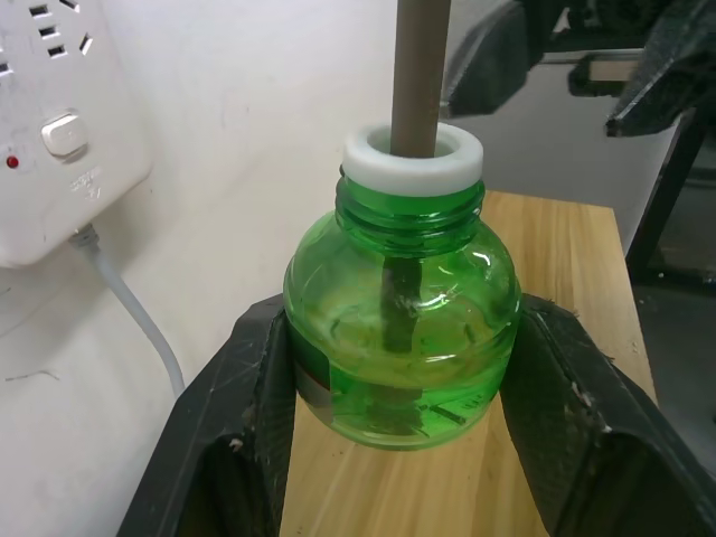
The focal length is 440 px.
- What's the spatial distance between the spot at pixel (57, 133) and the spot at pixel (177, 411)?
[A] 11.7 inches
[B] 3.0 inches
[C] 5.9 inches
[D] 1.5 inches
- [C] 5.9 inches
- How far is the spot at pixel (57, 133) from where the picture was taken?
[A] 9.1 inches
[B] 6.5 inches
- [B] 6.5 inches
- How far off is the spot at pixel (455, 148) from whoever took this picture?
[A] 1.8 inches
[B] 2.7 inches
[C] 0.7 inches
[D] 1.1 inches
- [B] 2.7 inches
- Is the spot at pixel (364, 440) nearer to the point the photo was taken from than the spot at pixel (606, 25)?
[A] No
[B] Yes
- [B] Yes
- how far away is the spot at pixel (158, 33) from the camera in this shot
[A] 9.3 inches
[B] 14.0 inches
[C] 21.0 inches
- [A] 9.3 inches
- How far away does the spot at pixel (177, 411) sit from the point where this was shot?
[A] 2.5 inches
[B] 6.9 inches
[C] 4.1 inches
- [A] 2.5 inches
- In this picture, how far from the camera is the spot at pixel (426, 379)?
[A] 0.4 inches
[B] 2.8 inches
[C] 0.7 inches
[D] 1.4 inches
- [B] 2.8 inches
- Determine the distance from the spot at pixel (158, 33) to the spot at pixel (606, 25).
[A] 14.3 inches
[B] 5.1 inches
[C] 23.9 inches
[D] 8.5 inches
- [D] 8.5 inches
